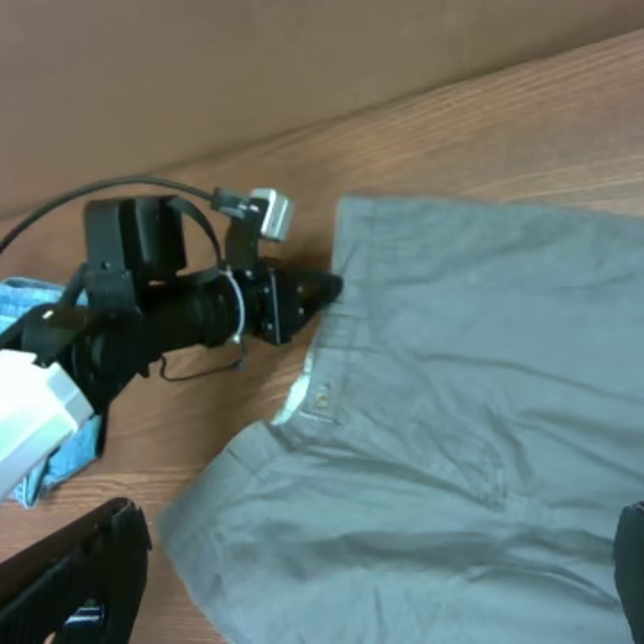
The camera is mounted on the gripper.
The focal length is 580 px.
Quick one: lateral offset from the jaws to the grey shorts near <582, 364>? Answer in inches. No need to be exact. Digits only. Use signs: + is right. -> +7
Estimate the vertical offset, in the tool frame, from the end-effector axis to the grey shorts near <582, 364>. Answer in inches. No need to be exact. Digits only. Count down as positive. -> +6
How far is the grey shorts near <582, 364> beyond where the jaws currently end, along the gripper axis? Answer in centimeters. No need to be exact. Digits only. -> 35
